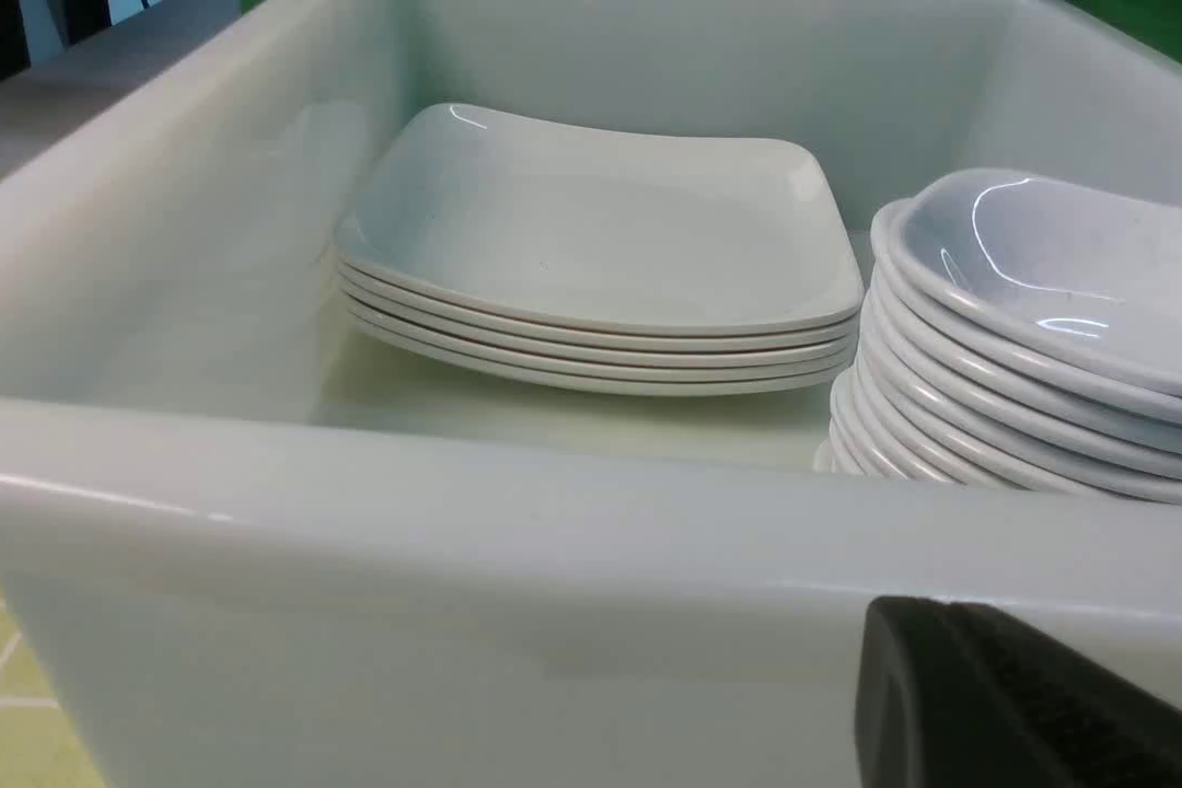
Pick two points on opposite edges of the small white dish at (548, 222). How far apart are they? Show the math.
Physical size ≈ 22.2 cm
Edge pixels: (358, 197), (852, 254)
Size in the image = √((852 − 358)² + (254 − 197)²) = 497 px
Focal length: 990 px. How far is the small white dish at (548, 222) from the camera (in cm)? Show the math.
Depth = focal length × physical size / size in the image = 990 × 22.2 / 497 = 44.2 cm
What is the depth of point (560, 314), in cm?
38.1
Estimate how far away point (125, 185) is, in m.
0.257
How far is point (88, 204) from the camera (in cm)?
24.0
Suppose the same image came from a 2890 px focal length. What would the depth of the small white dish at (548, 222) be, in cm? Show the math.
Depth = focal length × physical size / size in the image = 2890 × 22.2 / 497 = 129.1 cm
